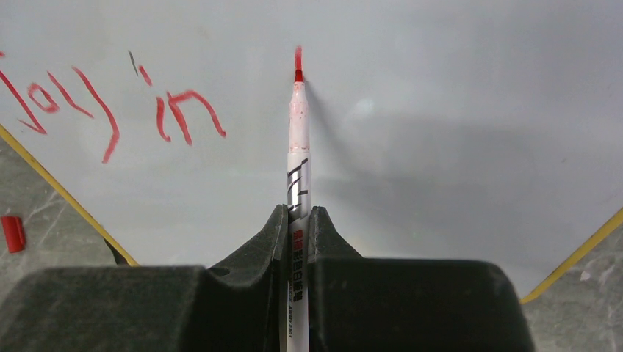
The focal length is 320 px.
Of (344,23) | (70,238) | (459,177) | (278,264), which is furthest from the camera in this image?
(70,238)

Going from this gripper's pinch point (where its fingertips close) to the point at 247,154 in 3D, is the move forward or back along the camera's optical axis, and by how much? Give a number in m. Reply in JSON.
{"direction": "forward", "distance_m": 0.021}

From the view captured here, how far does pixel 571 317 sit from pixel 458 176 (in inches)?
9.43

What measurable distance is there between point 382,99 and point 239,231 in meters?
0.142

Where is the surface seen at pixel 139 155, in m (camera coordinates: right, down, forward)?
(-0.101, -0.011, 0.180)

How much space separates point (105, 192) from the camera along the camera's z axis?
0.691 ft

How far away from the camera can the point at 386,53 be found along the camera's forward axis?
125 mm

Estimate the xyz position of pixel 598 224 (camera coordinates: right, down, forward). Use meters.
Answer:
(0.166, 0.029, 0.186)

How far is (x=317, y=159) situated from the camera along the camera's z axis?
0.552ft

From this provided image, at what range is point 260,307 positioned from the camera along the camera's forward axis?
0.068 meters

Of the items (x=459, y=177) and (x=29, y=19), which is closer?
(x=29, y=19)

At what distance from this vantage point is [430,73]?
5.14 inches

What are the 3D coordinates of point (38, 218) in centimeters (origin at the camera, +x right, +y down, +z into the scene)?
(-31.1, 4.9, 35.2)

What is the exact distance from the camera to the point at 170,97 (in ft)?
0.482

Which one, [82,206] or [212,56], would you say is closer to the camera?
[212,56]

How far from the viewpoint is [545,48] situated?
122mm

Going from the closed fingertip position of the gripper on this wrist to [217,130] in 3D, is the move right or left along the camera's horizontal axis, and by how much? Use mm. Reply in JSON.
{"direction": "left", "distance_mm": 44}

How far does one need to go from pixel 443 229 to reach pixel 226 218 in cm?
14.4

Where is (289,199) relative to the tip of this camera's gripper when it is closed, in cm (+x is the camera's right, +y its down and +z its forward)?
(-0.6, -0.8, -1.7)

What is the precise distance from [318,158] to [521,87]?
0.316ft

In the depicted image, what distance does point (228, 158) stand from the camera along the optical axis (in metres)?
0.173

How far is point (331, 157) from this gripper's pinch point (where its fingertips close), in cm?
3.5

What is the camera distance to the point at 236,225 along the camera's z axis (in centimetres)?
22.3

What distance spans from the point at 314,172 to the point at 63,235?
0.333 m

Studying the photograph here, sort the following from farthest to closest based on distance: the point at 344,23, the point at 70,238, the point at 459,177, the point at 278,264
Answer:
the point at 70,238
the point at 459,177
the point at 344,23
the point at 278,264

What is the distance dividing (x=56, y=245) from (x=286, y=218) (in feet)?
1.172
